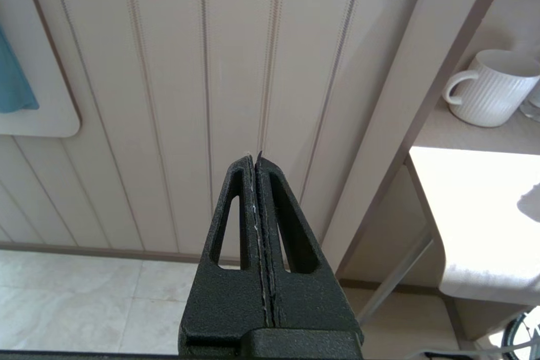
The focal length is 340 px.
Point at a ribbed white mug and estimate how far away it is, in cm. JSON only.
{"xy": [500, 77], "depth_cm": 46.1}
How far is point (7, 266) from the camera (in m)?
1.07
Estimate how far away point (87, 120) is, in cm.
70.1
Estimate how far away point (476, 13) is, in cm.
34.2
